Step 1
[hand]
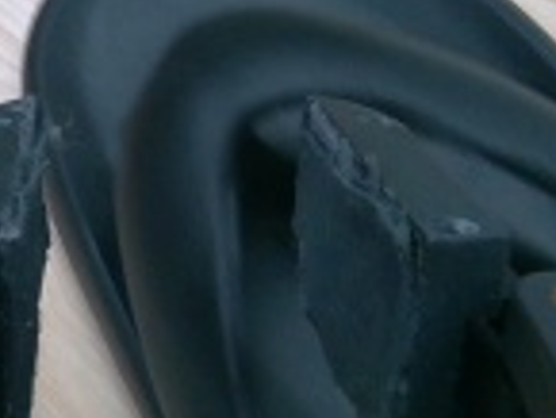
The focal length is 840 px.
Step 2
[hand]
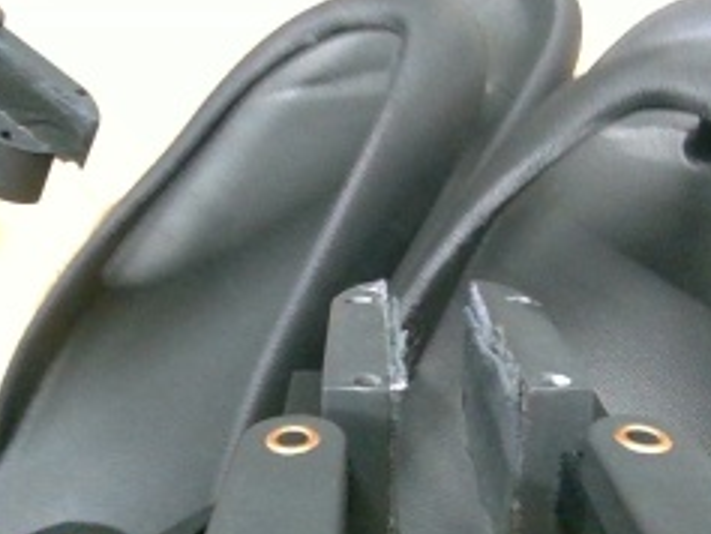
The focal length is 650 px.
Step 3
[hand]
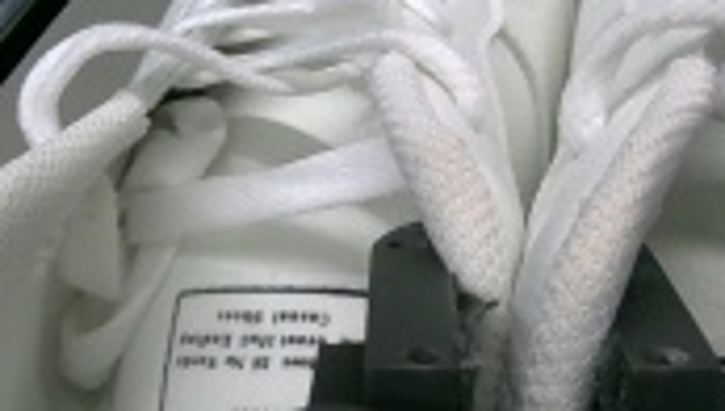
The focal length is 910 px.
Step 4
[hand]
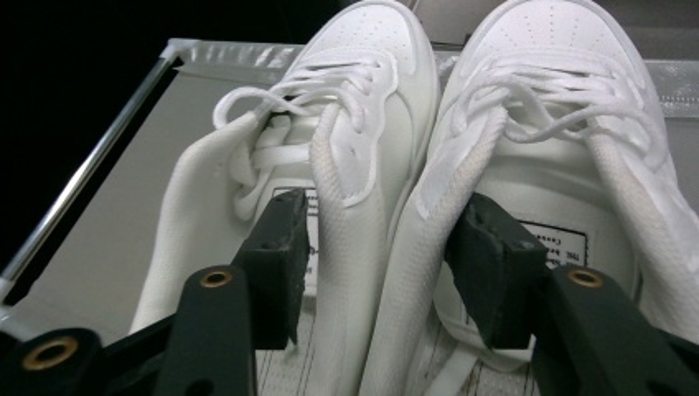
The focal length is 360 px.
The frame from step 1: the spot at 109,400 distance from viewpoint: 18.3 centimetres
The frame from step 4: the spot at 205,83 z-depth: 32.3 centimetres
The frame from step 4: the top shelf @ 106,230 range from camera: 26.1 centimetres
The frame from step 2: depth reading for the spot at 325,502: 6.2 centimetres
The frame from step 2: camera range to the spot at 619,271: 16.8 centimetres
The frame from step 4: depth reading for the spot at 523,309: 7.2 centimetres
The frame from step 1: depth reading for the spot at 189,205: 18.0 centimetres
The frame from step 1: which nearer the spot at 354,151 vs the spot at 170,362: The spot at 354,151
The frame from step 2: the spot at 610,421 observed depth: 7.4 centimetres
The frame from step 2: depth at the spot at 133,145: 28.1 centimetres
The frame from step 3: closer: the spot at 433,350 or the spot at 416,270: The spot at 433,350
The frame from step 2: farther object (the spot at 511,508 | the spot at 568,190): The spot at 568,190
